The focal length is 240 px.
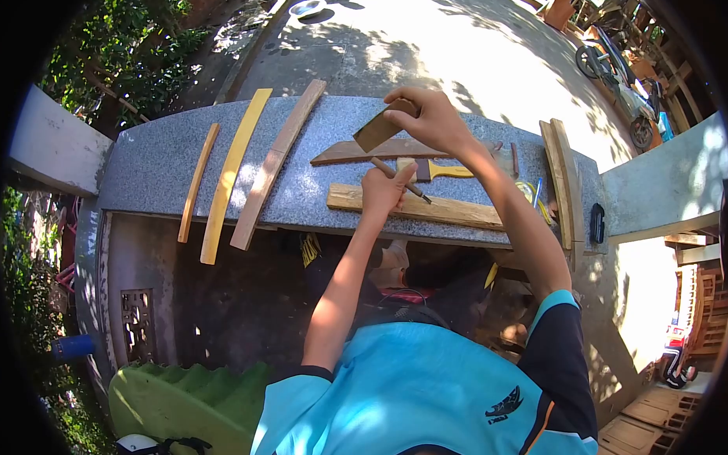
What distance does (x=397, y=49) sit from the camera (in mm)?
1660

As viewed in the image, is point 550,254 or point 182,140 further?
point 182,140

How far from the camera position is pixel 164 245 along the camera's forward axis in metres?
0.981

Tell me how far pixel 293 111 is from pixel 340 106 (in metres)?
0.103

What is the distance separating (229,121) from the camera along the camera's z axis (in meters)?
0.487

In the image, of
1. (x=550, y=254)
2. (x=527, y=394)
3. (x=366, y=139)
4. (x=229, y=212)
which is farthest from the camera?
(x=229, y=212)

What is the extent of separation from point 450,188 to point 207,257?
20.50 inches

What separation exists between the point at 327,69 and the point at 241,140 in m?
1.534

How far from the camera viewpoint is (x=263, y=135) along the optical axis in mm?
479

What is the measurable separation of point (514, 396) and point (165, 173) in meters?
0.814

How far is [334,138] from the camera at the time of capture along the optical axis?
0.475m

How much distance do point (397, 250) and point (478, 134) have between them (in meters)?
0.512

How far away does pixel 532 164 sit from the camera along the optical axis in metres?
0.477

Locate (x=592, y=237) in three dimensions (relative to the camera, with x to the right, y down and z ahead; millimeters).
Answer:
(650, 22, 451)

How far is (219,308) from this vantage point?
3.389ft

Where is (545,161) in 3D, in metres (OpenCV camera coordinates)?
(0.476, -0.178, 0.483)

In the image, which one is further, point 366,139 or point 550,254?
point 366,139

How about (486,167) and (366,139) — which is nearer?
(486,167)

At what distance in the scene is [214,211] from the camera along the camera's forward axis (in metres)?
0.443

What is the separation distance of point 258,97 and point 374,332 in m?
0.585

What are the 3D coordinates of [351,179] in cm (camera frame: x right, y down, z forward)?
(-2.4, -9.2, 45.8)

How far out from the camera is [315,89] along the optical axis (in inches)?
18.61

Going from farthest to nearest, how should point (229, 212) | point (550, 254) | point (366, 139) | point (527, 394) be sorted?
point (229, 212)
point (366, 139)
point (550, 254)
point (527, 394)
